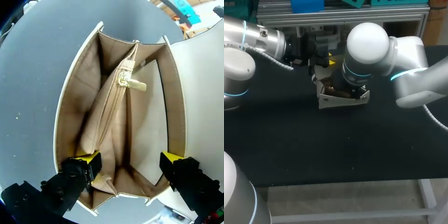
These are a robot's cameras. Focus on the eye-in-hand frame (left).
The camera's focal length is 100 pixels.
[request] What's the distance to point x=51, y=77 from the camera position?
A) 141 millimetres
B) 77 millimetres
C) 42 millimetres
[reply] A
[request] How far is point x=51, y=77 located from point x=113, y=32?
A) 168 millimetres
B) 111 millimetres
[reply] A
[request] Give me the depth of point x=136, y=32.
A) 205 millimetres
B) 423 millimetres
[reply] A
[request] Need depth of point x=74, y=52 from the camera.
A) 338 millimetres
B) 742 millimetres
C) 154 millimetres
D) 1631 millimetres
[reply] C
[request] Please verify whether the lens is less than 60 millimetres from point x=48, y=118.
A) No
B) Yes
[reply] A
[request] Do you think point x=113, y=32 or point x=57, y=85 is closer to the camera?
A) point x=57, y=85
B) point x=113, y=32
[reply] A
